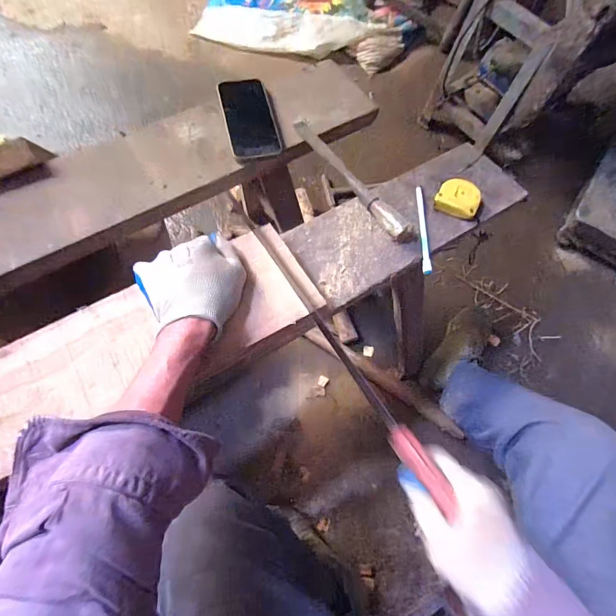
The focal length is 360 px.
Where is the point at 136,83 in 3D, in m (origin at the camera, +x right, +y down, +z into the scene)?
(-0.622, -0.814, 1.319)

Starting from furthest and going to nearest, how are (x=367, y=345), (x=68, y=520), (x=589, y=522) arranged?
1. (x=367, y=345)
2. (x=589, y=522)
3. (x=68, y=520)

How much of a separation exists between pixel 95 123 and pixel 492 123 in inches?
49.78

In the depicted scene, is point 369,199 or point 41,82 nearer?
point 369,199

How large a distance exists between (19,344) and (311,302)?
0.318 m

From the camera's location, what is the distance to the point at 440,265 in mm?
1008

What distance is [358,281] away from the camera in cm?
47.3

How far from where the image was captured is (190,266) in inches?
15.14

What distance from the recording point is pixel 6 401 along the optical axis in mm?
360

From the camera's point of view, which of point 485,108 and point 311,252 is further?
point 485,108

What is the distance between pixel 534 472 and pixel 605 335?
2.614 ft

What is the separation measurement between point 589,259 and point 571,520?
2.836 feet

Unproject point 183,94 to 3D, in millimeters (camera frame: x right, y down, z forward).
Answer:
(-442, -756, 1287)

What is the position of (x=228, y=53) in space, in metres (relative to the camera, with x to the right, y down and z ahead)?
(-0.295, -0.940, 1.344)

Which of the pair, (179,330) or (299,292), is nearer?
(179,330)

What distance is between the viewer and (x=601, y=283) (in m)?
1.019

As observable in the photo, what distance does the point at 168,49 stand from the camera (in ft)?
4.525

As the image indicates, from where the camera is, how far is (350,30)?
130.1cm

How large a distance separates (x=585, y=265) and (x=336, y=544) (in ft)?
3.230

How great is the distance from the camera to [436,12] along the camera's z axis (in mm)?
1330

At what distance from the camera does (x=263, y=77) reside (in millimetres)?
1272

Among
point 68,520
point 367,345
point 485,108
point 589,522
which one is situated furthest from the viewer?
point 485,108

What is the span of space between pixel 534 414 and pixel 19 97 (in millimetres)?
1742
